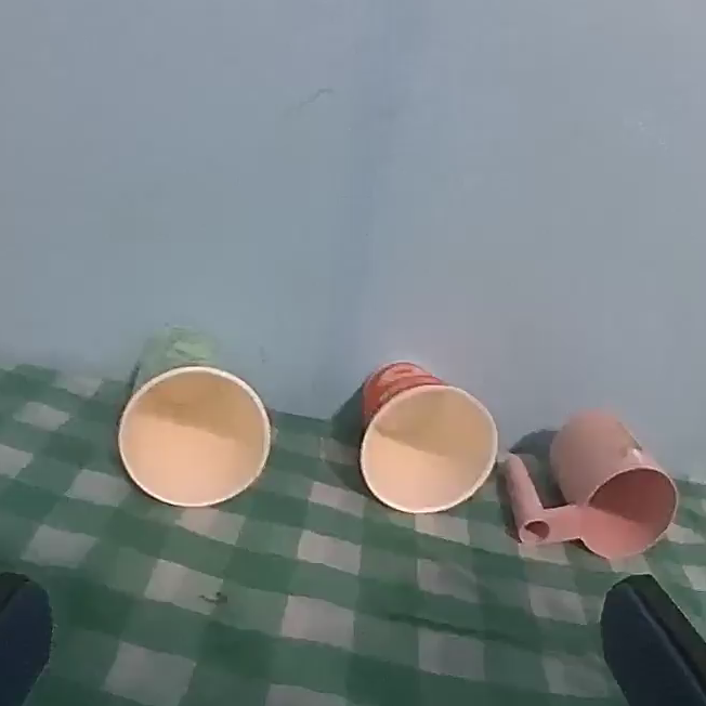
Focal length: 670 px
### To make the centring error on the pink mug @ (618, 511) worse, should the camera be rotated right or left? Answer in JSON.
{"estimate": "left"}

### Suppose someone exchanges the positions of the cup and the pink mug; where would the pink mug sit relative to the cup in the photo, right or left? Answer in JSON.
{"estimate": "left"}

